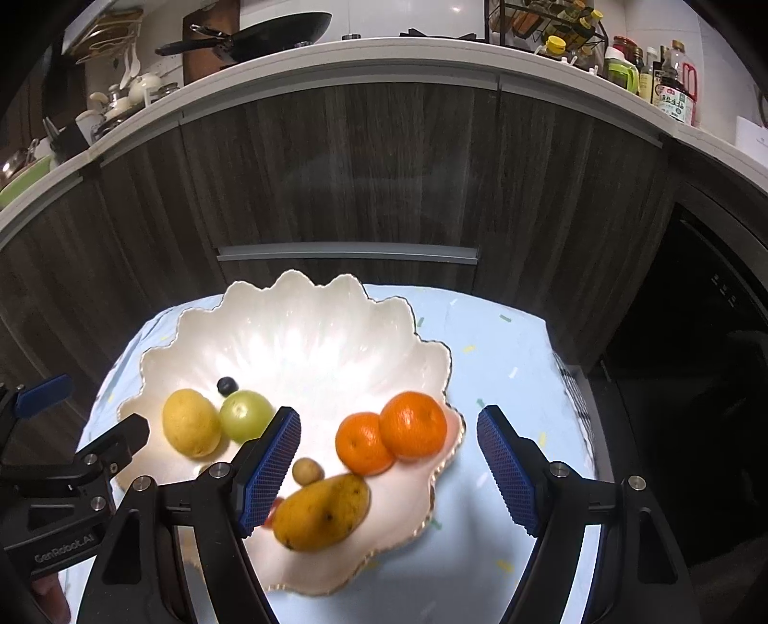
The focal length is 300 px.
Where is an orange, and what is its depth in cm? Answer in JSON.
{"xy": [414, 427], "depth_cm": 17.5}
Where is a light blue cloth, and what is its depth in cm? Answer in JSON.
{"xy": [460, 575], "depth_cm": 15.3}
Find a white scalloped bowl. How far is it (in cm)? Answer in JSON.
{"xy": [326, 352], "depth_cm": 28.4}
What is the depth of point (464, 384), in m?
0.273
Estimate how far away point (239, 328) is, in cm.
27.9
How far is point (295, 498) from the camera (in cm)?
16.5
